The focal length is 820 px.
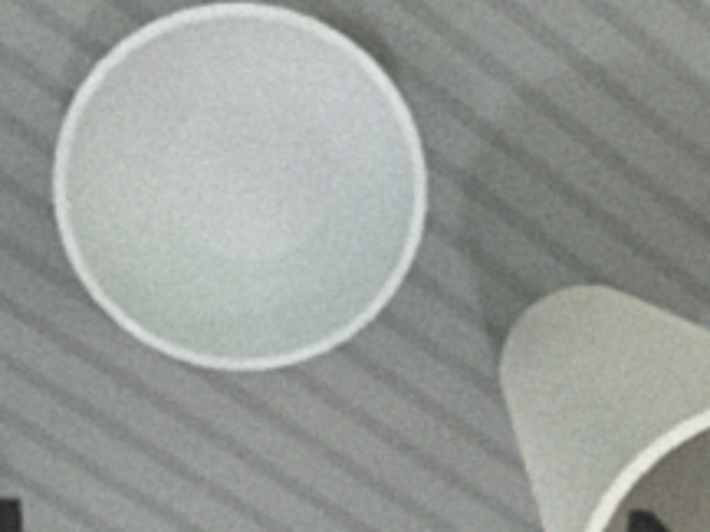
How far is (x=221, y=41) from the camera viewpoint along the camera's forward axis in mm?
217

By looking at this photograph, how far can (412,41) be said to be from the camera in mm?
239

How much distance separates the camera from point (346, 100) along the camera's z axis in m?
0.227

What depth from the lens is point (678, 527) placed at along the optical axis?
226 millimetres

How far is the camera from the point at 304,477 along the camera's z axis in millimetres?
272

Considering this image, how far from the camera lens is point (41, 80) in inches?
9.27

